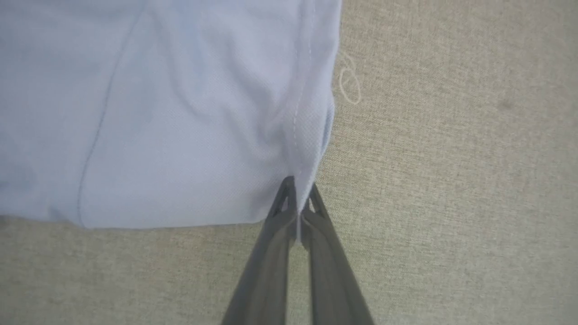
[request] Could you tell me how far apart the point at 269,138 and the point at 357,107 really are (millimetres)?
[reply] 51 mm
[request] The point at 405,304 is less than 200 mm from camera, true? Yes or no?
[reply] Yes
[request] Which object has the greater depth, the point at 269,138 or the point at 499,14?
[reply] The point at 499,14
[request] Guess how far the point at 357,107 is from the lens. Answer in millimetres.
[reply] 118 mm
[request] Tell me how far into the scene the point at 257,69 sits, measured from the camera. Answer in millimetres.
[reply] 104 mm
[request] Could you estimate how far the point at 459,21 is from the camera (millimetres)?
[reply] 134 mm
